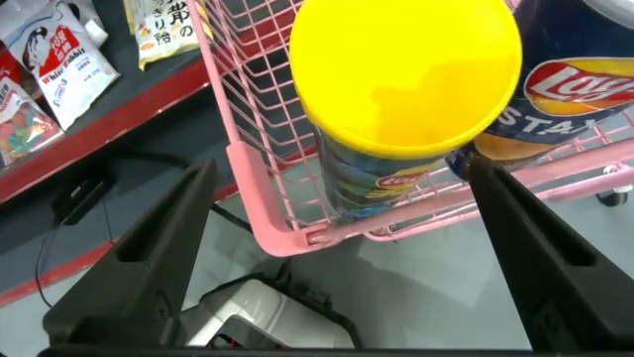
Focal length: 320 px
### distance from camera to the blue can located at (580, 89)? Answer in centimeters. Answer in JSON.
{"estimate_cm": 12.9}

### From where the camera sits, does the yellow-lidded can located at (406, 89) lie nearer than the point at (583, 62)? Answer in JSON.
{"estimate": true}

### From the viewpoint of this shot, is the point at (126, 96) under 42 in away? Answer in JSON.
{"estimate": true}

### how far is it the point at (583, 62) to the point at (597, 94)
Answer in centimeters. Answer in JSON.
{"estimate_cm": 2.3}

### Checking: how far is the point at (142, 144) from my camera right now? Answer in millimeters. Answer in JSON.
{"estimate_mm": 963}

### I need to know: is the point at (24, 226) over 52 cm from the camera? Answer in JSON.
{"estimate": true}

